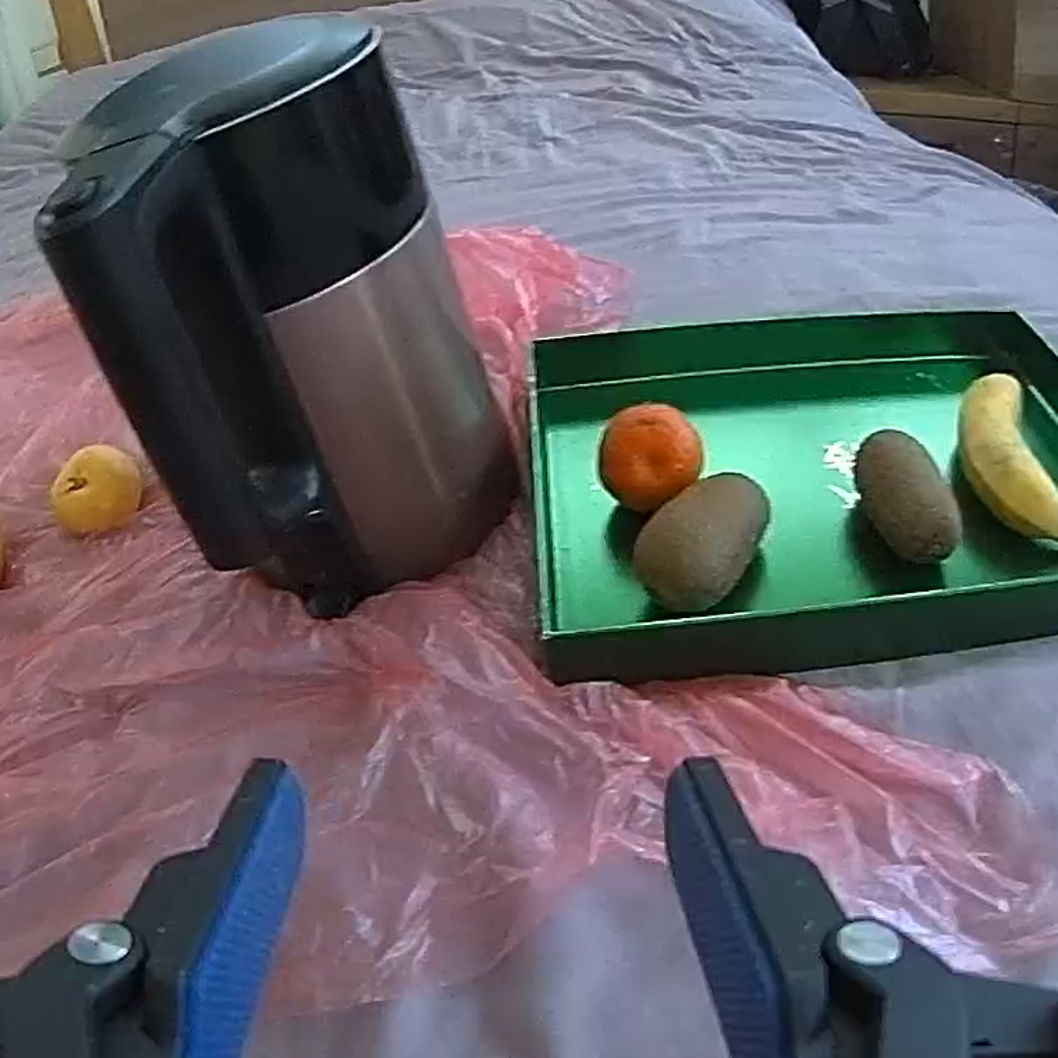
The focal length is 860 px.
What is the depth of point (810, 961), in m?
0.073
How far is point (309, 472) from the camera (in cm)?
32.9
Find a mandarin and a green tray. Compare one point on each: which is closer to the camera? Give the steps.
Mandarin: at (649, 457), depth ≈ 36.3 cm
Green tray: at (858, 634), depth ≈ 29.6 cm
Comparison: 29.6 < 36.3
Closer: green tray
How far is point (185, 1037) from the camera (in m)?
0.067
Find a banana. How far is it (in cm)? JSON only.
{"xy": [1018, 464], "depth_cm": 32.8}
